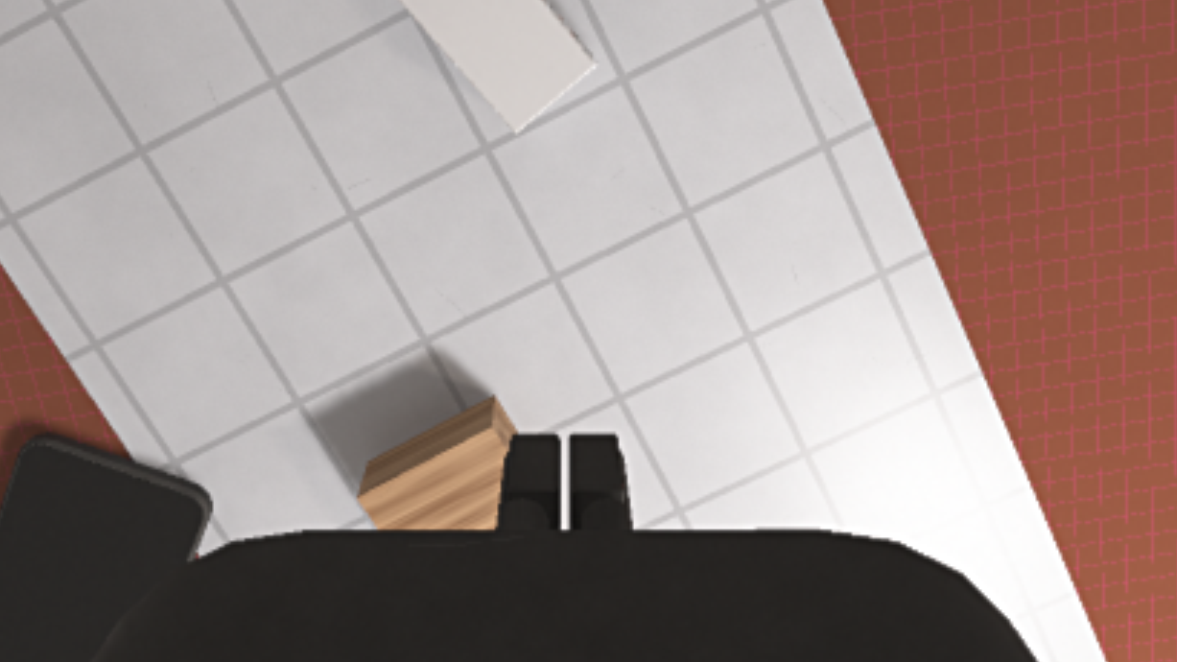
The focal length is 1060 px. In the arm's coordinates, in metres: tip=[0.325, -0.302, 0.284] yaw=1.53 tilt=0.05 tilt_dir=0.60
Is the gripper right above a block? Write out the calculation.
Block: pixel (496, 27)
Where the gripper would land: (545, 155)
Offset right in the picture ≈ -0.016 m
Offset up in the picture ≈ 0.049 m
Picture right, in the arm's axes = (cos(yaw), sin(yaw)) = (cos(1.53), sin(1.53)) = (0.041, 0.999)
Picture up, in the arm's axes = (-sin(yaw), cos(yaw)) = (-0.999, 0.041)
Move = offset right · picture right + offset up · picture up = -0.016 · (0.041, 0.999) + 0.049 · (-0.999, 0.041) = (-0.050, -0.014) m
Target = tip + move = (0.325, -0.302) + (-0.050, -0.014) = (0.275, -0.316) m
Length of the move = √((-0.050)² + (-0.014)²) = 0.052 m
Lined up (within 0.02 m)? 0.052 ≥ 0.02, so no
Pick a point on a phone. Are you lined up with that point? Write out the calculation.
Phone: pixel (73, 559)
Where the gripper would land: (545, 155)
Offset right in the picture ≈ -0.187 m
Offset up in the picture ≈ -0.161 m
Picture right, in the arm's axes = (cos(yaw), sin(yaw)) = (cos(1.53), sin(1.53)) = (0.041, 0.999)
Picture up, in the arm's axes = (-sin(yaw), cos(yaw)) = (-0.999, 0.041)
Move = offset right · picture right + offset up · picture up = -0.187 · (0.041, 0.999) + (-0.161) · (-0.999, 0.041) = (0.153, -0.193) m
Target = tip + move = (0.325, -0.302) + (0.153, -0.193) = (0.478, -0.495) m
Length of the move = √(0.153² + (-0.193)²) = 0.246 m
Lined up (within 0.02 m)? 0.246 ≥ 0.02, so no
